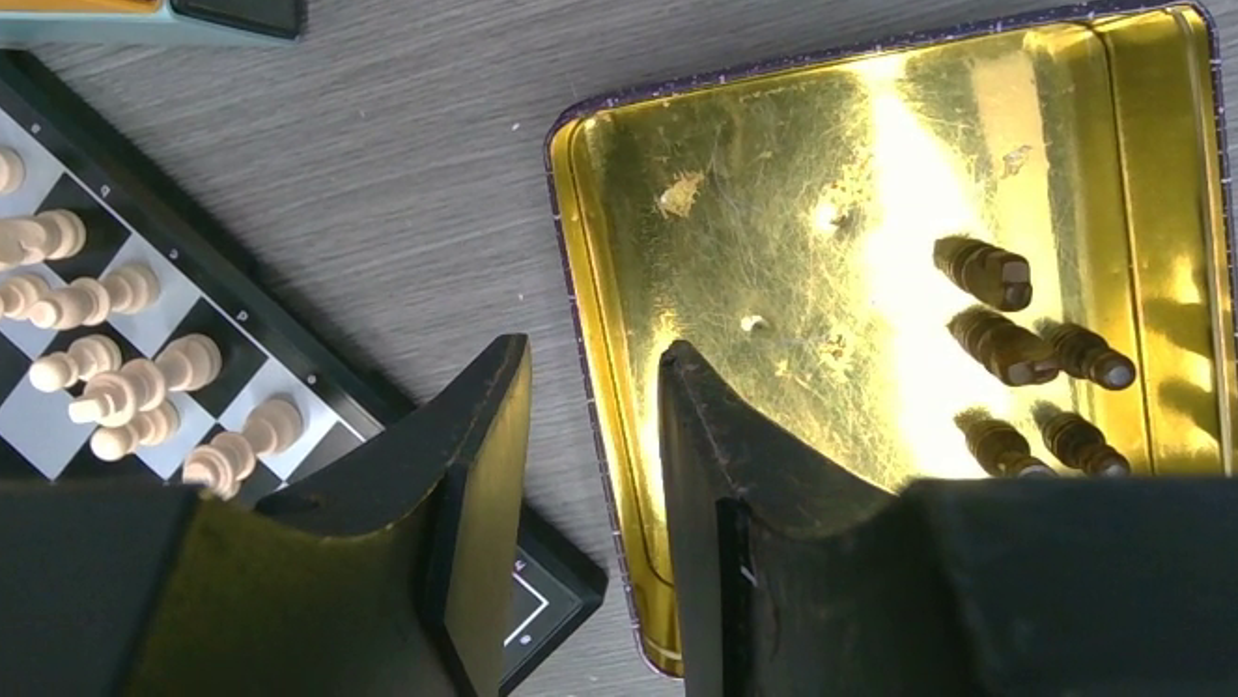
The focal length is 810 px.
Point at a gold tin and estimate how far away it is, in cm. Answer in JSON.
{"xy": [764, 184], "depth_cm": 26.2}
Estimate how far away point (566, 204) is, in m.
0.220
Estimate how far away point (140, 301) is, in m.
0.270
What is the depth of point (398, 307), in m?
0.284
